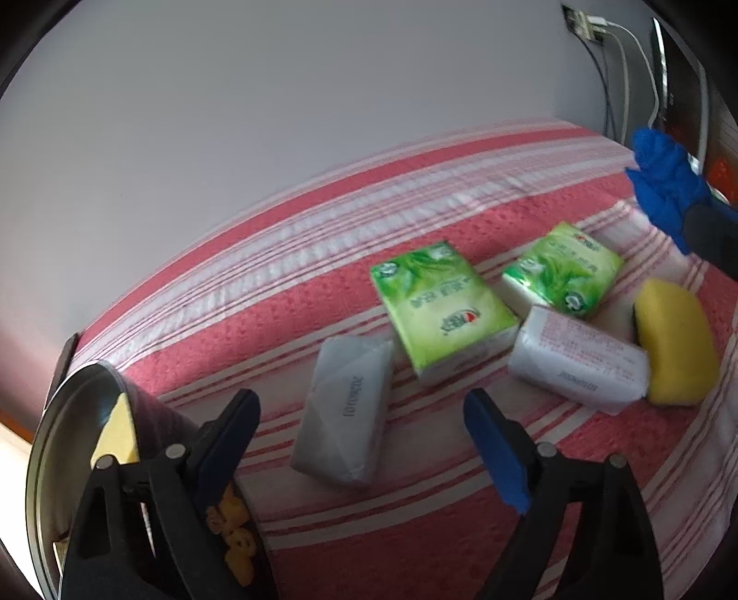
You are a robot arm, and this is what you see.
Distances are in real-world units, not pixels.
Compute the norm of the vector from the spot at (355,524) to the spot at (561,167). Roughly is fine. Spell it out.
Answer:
Three hundred eighty-three millimetres.
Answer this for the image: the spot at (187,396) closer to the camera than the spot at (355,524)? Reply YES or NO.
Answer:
NO.
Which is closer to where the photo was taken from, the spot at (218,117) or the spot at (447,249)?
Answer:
The spot at (447,249).
